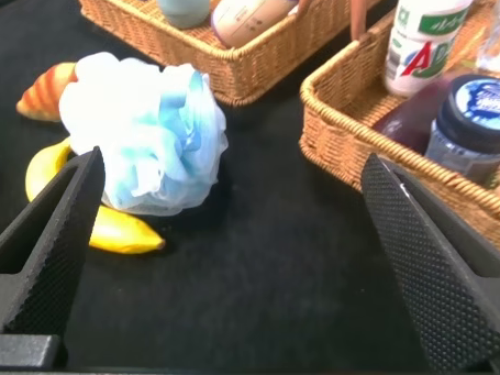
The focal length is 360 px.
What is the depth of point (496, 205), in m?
0.206
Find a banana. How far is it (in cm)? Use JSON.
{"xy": [122, 235], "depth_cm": 29.6}
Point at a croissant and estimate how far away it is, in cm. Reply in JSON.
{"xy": [39, 103], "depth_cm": 42.4}
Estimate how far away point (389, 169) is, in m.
0.107
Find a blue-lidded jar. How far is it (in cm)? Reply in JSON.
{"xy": [484, 122], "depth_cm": 21.1}
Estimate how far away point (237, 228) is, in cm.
30.9
